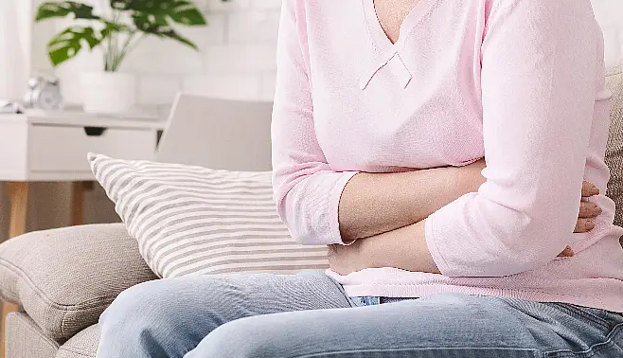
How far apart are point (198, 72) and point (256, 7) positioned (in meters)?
0.27

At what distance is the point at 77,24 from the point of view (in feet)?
10.7

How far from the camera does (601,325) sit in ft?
3.66

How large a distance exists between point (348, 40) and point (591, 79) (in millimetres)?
333

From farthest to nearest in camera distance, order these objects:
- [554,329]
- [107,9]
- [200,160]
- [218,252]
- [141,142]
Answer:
[107,9] → [141,142] → [200,160] → [218,252] → [554,329]

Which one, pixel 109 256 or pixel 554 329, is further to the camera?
pixel 109 256

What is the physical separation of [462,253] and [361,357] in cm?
20

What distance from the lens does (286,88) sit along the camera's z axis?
1374mm

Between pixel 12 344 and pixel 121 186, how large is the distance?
404mm

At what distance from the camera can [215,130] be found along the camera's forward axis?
7.45 ft

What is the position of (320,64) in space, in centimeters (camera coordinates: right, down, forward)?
(1, -15, 132)

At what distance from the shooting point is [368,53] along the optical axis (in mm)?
1259

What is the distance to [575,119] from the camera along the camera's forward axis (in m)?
1.07

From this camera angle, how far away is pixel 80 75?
3.10 m

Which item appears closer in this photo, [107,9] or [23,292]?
[23,292]

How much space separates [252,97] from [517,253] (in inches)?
79.9

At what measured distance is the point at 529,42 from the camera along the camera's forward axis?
1.08m

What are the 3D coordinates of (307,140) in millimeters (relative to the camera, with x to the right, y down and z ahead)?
(-6, -51, 1358)

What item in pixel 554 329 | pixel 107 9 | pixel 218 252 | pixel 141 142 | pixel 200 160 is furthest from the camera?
pixel 107 9

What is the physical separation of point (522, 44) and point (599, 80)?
0.12 meters

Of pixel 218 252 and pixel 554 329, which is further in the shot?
pixel 218 252

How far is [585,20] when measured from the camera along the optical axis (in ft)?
3.62

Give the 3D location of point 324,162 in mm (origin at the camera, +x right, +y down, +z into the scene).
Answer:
(17, -22, 1364)
